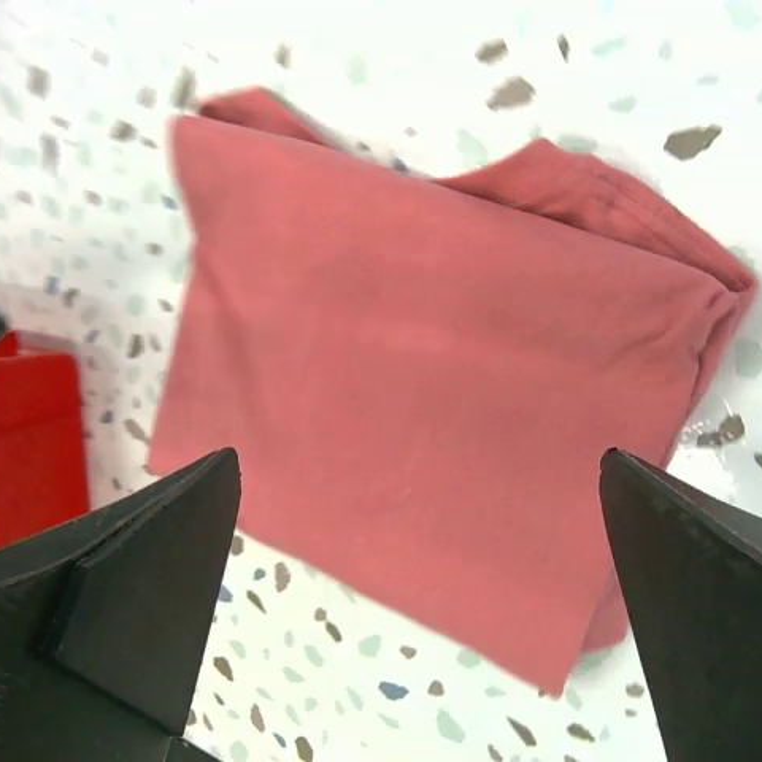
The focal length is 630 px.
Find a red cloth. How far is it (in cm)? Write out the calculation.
Location: (419, 356)
Edges: (326, 570), (479, 170)
Apparent size = √((479 − 326)² + (570 − 170)²) = 428 px
True size ≈ 21.1 cm
Depth = focal length × true size / apparent size = 630 × 21.1 / 428 = 31.1 cm
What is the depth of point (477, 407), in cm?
28.1
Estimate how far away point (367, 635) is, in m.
0.358
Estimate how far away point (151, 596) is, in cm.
10.2
